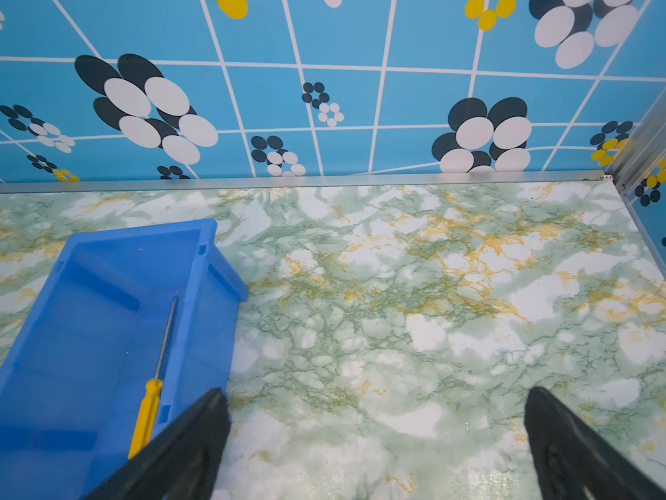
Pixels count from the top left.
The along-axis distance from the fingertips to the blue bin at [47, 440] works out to 0.102 m.
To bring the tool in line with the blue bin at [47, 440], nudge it left.
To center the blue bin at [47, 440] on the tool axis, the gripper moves 0.277 m to the left and 0.188 m down.
